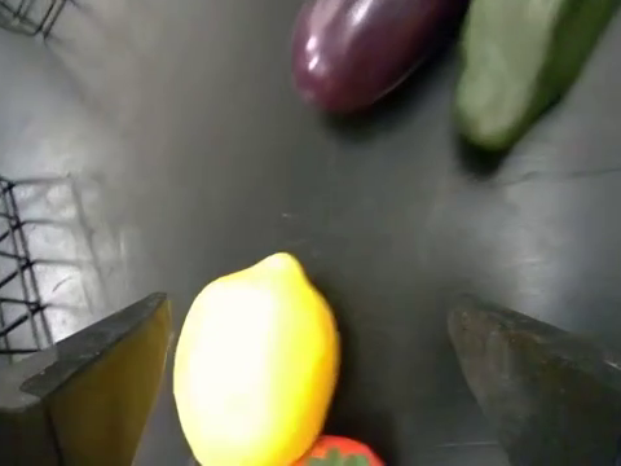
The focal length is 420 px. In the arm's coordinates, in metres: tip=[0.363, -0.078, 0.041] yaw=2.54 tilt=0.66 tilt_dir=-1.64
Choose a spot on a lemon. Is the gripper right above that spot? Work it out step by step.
Lemon: at (256, 357)
Spot straight below the gripper: (333, 313)
Gap right in the picture ≈ -0.019 m
Gap up in the picture ≈ -0.013 m
Picture right, in the arm's axes = (cos(yaw), sin(yaw)) = (cos(2.54), sin(2.54)) = (-0.824, 0.566)
Picture up, in the arm's axes = (-sin(yaw), cos(yaw)) = (-0.566, -0.824)
Move = gap right × picture right + gap up × picture up = -0.019 × (-0.824, 0.566) + (-0.013) × (-0.566, -0.824) = (0.023, 0.000) m
Target = tip + move = (0.363, -0.078) + (0.023, 0.000) = (0.386, -0.078) m
Length of the move = √(0.023² + 0.000²) = 0.023 m
Lined up (within 0.02 m)? 0.023 ≥ 0.02, so no
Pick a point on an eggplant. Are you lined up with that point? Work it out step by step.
Eggplant: at (364, 49)
Spot straight below the gripper: (333, 313)
Gap right in the picture ≈ 0.015 m
Gap up in the picture ≈ 0.081 m
Picture right, in the arm's axes = (cos(yaw), sin(yaw)) = (cos(2.54), sin(2.54)) = (-0.824, 0.566)
Picture up, in the arm's axes = (-sin(yaw), cos(yaw)) = (-0.566, -0.824)
Move = gap right × picture right + gap up × picture up = 0.015 × (-0.824, 0.566) + 0.081 × (-0.566, -0.824) = (-0.058, -0.058) m
Target = tip + move = (0.363, -0.078) + (-0.058, -0.058) = (0.305, -0.136) m
Length of the move = √((-0.058)² + (-0.058)²) = 0.082 m
Lined up (within 0.02 m)? 0.082 ≥ 0.02, so no
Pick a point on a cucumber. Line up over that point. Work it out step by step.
Cucumber: at (516, 62)
Spot straight below the gripper: (333, 313)
Gap right in the picture ≈ 0.056 m
Gap up in the picture ≈ 0.067 m
Picture right, in the arm's axes = (cos(yaw), sin(yaw)) = (cos(2.54), sin(2.54)) = (-0.824, 0.566)
Picture up, in the arm's axes = (-sin(yaw), cos(yaw)) = (-0.566, -0.824)
Move = gap right × picture right + gap up × picture up = 0.056 × (-0.824, 0.566) + 0.067 × (-0.566, -0.824) = (-0.084, -0.024) m
Target = tip + move = (0.363, -0.078) + (-0.084, -0.024) = (0.279, -0.102) m
Length of the move = √((-0.084)² + (-0.024)²) = 0.087 m
Lined up before moving (within 0.02 m)? 0.087 ≥ 0.02, so no
